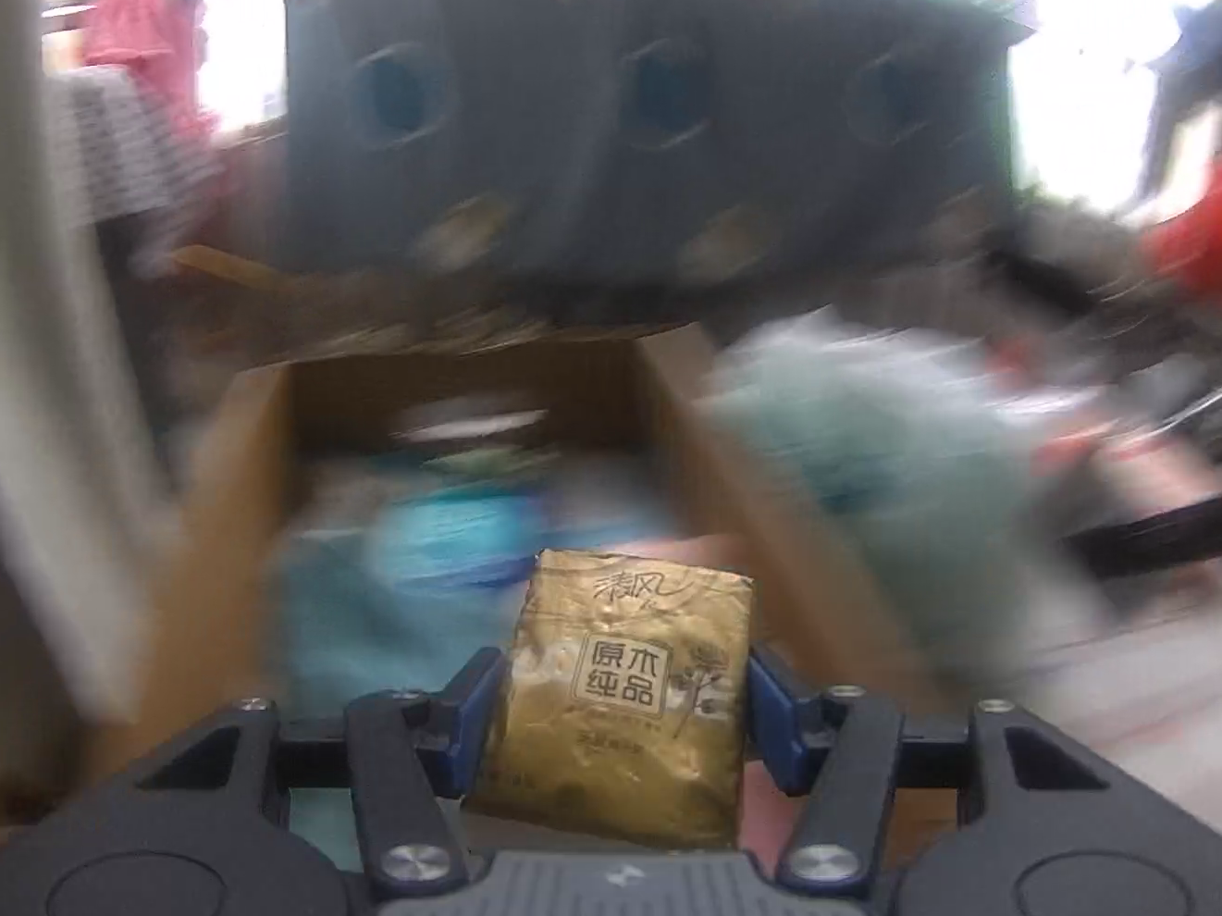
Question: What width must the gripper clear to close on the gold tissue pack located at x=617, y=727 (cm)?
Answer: 4cm or so.

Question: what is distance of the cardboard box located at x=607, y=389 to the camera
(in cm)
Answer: Estimated at 45cm.

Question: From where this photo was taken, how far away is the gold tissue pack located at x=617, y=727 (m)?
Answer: It's about 0.12m away.

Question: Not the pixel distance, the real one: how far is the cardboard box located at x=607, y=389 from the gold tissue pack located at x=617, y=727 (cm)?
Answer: About 35cm, straight-line.

